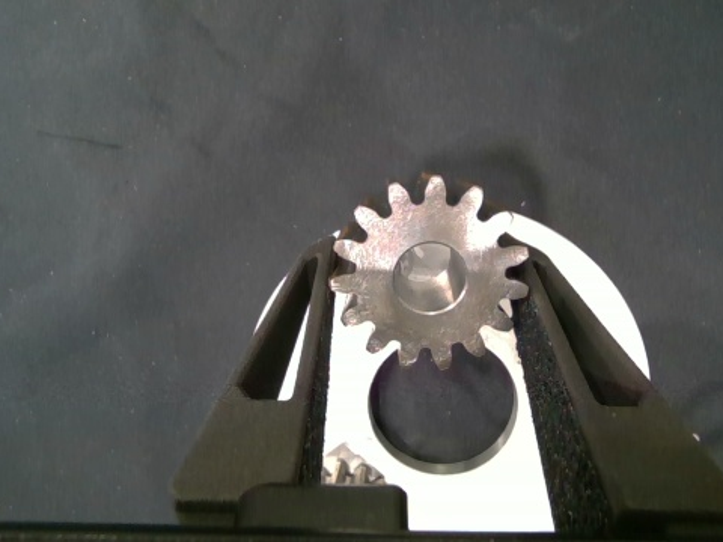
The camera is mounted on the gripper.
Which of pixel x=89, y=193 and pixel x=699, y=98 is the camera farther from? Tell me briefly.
Pixel x=89, y=193, by depth.
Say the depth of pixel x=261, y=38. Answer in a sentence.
I'd estimate 16.1 cm.
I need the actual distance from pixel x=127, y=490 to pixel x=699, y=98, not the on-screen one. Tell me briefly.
roughly 24.3 cm
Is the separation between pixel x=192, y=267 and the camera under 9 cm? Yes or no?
No
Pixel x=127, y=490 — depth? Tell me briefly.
Roughly 18.8 cm.
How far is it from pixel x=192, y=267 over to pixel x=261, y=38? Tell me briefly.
Looks like 8.1 cm.
